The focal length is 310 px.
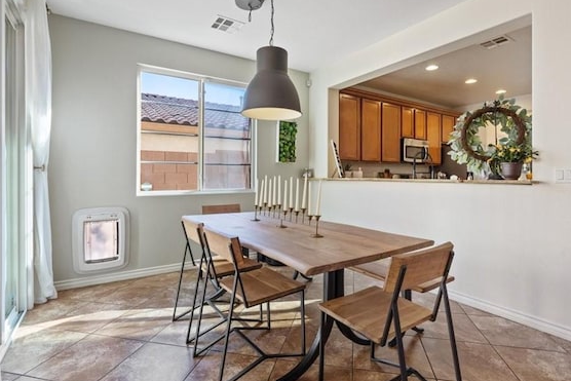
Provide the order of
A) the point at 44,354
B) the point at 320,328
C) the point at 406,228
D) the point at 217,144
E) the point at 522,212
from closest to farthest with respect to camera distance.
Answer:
the point at 320,328 → the point at 44,354 → the point at 522,212 → the point at 406,228 → the point at 217,144

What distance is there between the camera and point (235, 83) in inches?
161

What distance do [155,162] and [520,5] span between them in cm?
374

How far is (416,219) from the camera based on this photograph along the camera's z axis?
3.18 m

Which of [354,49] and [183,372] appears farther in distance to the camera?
[354,49]

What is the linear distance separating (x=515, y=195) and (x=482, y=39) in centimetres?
145

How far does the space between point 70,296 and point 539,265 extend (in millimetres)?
3971

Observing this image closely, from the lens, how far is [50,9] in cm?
296

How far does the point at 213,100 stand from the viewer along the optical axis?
401 centimetres

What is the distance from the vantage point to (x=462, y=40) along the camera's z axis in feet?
9.08

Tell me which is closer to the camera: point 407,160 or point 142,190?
point 142,190

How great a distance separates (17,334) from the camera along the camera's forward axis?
7.32ft

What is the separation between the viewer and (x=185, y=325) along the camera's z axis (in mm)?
2372

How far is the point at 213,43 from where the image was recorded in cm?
370

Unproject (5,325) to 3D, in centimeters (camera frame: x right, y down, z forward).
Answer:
(-187, 90, 212)

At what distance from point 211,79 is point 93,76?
4.20 ft

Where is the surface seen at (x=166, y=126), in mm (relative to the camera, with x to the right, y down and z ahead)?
(-1402, -757, 3704)

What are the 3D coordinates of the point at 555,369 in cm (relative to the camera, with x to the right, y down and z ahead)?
(159, 105, 179)

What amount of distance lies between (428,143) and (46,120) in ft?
18.3

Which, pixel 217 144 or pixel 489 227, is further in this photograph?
pixel 217 144

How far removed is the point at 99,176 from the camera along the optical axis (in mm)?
3280

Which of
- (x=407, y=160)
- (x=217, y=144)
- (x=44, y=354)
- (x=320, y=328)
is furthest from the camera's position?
(x=407, y=160)

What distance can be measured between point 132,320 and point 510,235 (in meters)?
3.06
